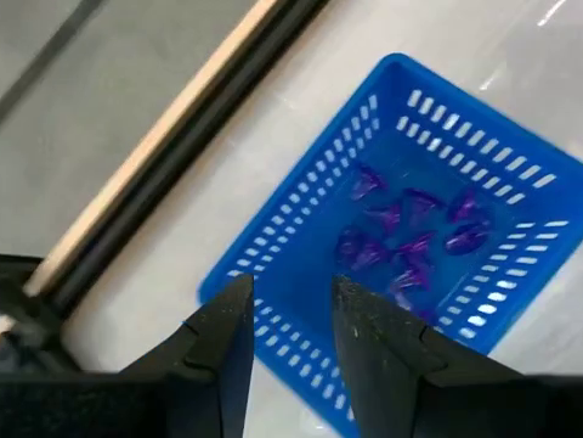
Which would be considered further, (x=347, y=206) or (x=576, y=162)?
(x=347, y=206)

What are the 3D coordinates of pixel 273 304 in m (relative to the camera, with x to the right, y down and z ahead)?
(-0.011, 0.050, 0.230)

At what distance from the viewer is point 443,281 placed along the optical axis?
0.731 feet

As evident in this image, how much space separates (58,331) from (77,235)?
64mm

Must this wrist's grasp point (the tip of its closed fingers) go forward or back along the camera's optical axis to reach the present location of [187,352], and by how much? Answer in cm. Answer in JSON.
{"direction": "back", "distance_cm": 4.7}

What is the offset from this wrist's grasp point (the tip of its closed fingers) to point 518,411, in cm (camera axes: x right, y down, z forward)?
(2.3, -0.1, -6.8)

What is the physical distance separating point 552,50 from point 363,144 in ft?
0.39

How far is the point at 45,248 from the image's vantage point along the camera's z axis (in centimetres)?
118.6

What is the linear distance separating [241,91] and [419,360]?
22.2cm

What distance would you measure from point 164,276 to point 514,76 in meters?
0.24

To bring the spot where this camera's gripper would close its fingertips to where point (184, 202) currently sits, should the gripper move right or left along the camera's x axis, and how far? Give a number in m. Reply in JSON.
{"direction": "left", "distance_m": 0.072}

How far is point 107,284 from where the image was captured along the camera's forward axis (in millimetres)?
256

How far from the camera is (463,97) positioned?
18.2cm

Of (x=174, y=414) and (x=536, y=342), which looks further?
(x=536, y=342)

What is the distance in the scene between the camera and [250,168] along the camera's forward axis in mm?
253

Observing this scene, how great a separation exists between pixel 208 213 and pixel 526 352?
0.20 metres

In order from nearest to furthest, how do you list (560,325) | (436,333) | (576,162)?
(436,333) → (576,162) → (560,325)

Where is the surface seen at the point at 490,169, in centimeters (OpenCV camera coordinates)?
(9.9, -2.5, 20.6)

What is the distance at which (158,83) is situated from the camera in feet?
3.97

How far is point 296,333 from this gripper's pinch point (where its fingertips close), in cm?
12.0

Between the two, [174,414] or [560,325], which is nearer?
[174,414]

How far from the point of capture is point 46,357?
9.30 inches

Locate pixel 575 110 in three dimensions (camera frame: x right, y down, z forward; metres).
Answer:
(0.156, -0.060, 0.231)

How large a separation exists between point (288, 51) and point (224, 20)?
1.09m

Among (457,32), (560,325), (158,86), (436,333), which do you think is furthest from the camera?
(158,86)

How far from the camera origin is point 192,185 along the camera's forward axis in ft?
0.84

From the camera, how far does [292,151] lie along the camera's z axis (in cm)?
25.1
